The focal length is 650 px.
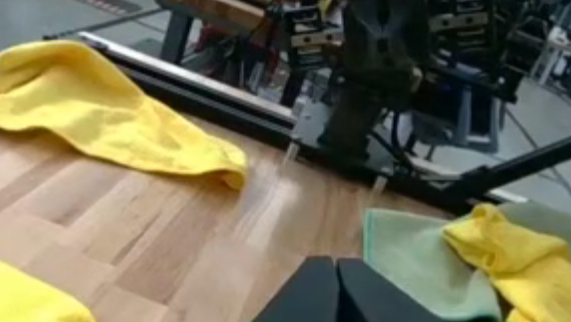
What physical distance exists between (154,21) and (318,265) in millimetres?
4299

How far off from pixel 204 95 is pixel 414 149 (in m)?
0.264

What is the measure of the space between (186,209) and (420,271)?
0.204 metres

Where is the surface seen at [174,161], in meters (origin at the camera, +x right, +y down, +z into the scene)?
(-0.102, 0.000, 0.596)

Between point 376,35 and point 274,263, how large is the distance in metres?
0.247

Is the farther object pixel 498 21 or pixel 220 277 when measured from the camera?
pixel 498 21

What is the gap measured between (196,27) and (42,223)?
5.184 feet

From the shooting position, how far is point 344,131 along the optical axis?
745 mm

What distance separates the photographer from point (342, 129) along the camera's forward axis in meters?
0.744

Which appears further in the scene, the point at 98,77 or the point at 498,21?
the point at 98,77

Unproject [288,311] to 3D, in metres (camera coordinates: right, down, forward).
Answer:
(0.000, 0.019, 0.081)

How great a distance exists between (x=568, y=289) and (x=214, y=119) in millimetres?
418

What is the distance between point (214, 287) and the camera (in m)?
0.426

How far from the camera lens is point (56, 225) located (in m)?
0.436

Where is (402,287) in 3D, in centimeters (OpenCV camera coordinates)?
(9.2, 10.0, 51.0)

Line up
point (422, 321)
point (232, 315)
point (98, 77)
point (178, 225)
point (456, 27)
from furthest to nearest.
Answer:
1. point (98, 77)
2. point (456, 27)
3. point (178, 225)
4. point (232, 315)
5. point (422, 321)

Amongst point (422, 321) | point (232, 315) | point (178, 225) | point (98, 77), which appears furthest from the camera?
point (98, 77)

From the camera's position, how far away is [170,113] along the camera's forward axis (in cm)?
66.9

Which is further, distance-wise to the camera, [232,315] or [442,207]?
[442,207]

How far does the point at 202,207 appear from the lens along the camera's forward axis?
53.7 centimetres

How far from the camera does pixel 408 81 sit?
0.637 meters

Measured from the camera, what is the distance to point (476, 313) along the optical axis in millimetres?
490

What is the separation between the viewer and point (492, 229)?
584 millimetres
